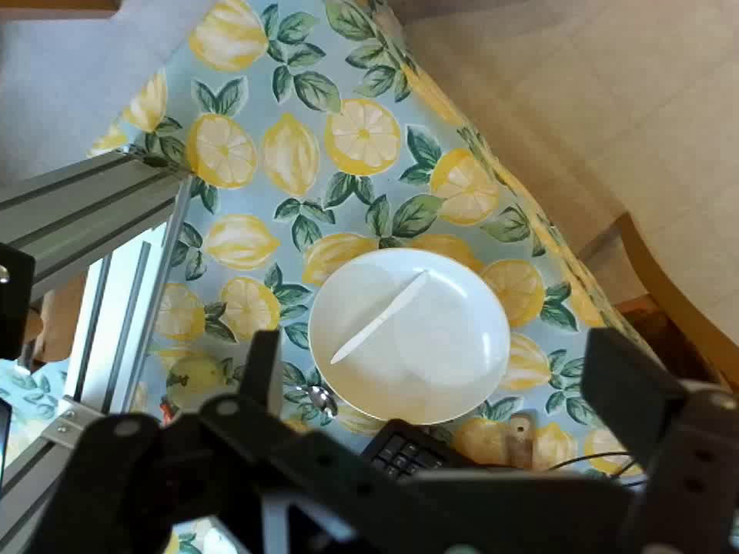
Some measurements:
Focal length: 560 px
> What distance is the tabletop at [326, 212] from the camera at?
about 59.9 cm
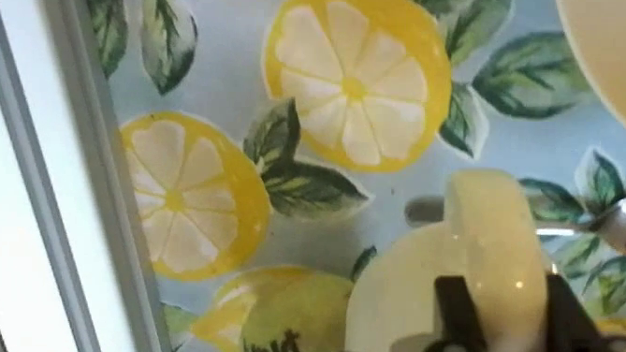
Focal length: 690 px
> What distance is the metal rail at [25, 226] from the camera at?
about 28.1 cm
